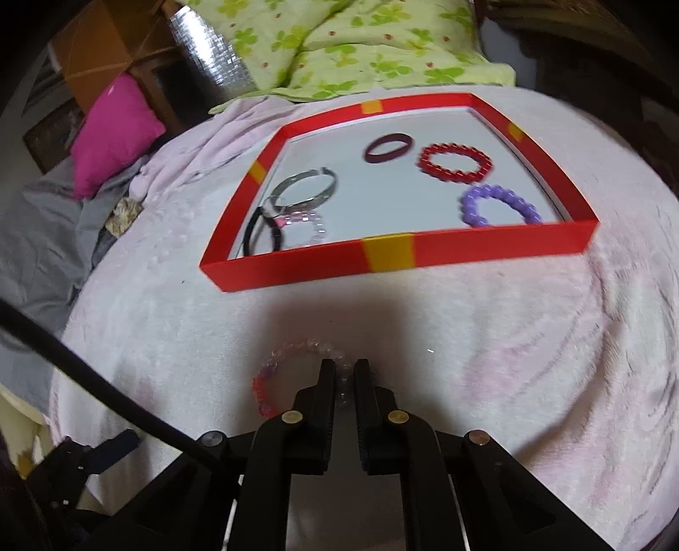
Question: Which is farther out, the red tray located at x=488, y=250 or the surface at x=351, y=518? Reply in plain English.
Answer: Of the two, the red tray located at x=488, y=250 and the surface at x=351, y=518, the farther is the red tray located at x=488, y=250.

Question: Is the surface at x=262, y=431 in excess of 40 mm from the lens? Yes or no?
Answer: yes

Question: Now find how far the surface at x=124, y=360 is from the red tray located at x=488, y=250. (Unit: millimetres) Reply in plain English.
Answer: Straight-line distance, the red tray located at x=488, y=250 to the surface at x=124, y=360: 320 mm.

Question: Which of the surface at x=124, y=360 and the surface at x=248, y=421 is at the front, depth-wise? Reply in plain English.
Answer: In the depth comparison of the surface at x=124, y=360 and the surface at x=248, y=421, the closer one is the surface at x=248, y=421.

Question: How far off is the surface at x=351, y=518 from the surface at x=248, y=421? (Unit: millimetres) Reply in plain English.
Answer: The surface at x=248, y=421 and the surface at x=351, y=518 sit about 77 mm from each other.

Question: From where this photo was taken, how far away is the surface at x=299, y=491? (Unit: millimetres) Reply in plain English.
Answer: The camera's distance to the surface at x=299, y=491 comes out to 101 mm.

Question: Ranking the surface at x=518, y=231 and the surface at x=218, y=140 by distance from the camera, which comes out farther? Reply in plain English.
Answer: Of the surface at x=518, y=231 and the surface at x=218, y=140, the one with the larger depth is the surface at x=218, y=140.

